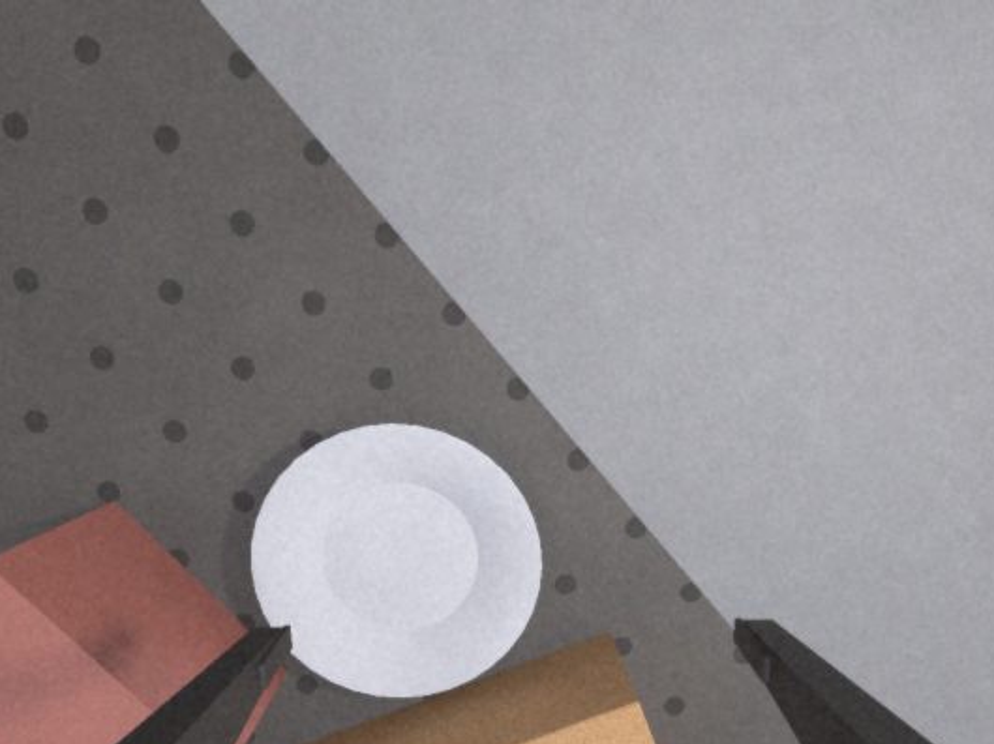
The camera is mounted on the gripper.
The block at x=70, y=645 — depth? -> around 9.0 inches
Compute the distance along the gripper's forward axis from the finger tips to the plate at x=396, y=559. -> around 6.8 inches
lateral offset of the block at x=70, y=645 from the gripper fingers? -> left: 6.5 inches
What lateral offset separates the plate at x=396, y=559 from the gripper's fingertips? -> left: 2.2 inches
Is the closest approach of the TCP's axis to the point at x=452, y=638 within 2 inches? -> nope
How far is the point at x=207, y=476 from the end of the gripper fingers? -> around 9.0 inches
